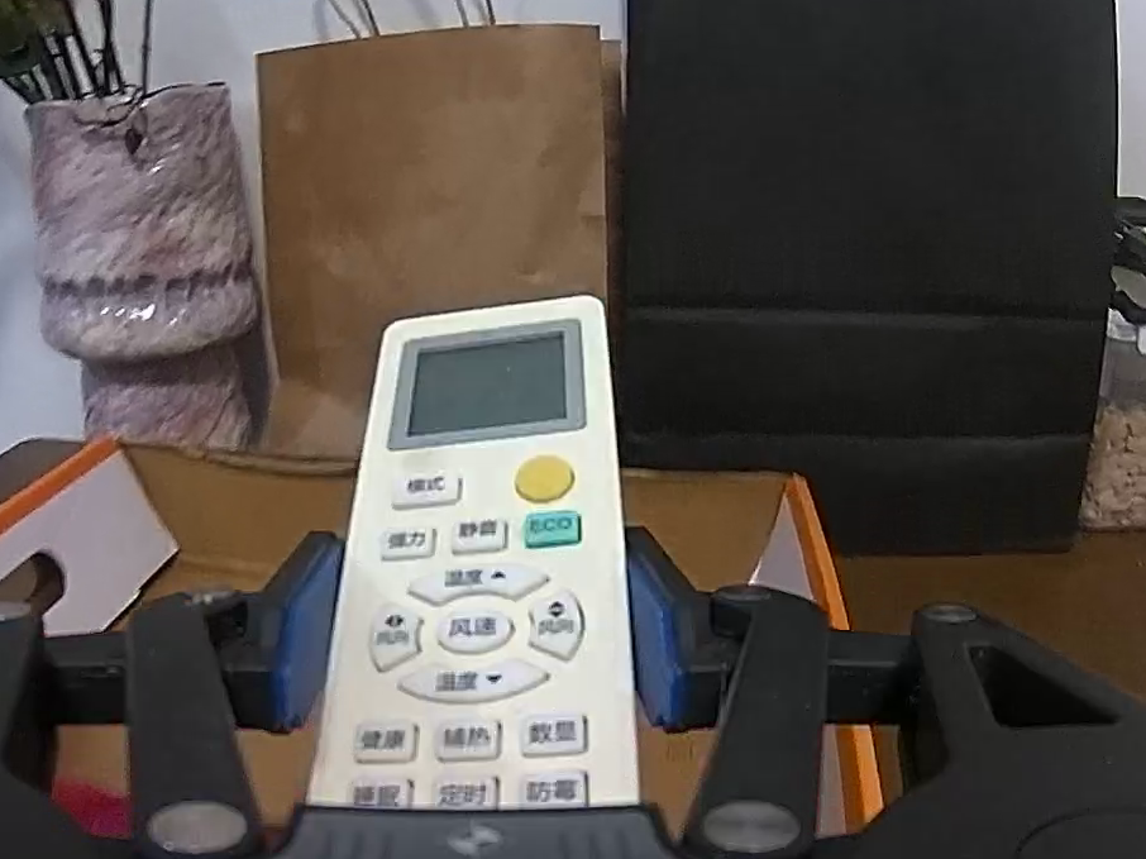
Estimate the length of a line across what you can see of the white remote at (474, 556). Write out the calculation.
Physical size ≈ 3.9 cm
Endpoints: (344, 562), (623, 550)
Size in pixels = √((623 − 344)² + (562 − 550)²) = 279 px
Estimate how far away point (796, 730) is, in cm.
6.9
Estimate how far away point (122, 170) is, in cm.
47.3
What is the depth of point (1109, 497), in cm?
43.3
